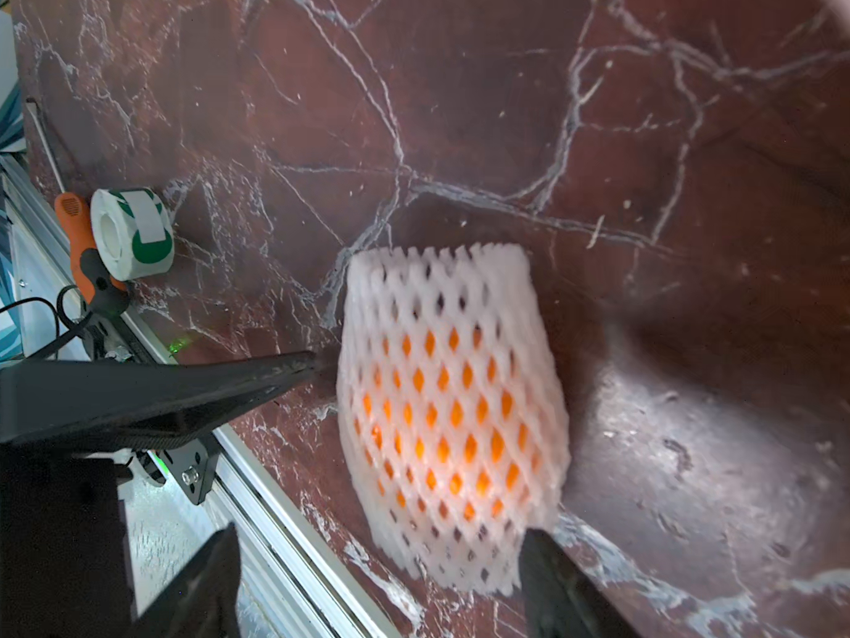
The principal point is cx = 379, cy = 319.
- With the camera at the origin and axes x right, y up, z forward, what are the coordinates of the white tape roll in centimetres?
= [-14.7, 4.0, 25.1]
